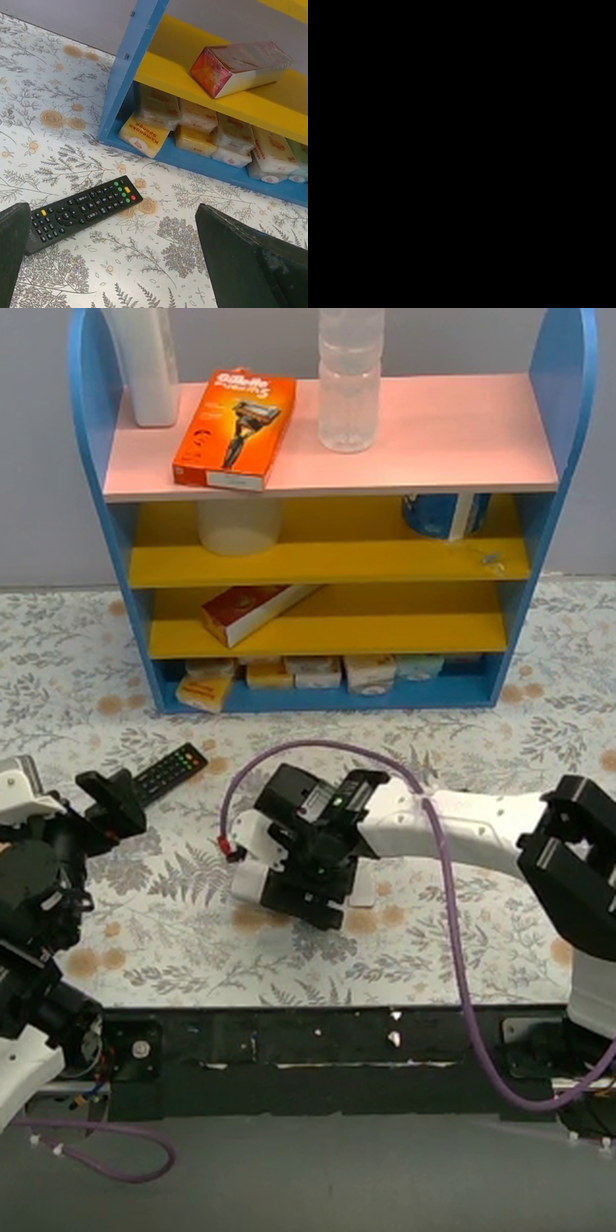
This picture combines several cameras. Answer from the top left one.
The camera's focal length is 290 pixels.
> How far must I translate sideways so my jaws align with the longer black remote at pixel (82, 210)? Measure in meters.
Left 0.042 m.
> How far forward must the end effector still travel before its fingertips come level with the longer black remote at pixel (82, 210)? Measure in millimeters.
116 mm.
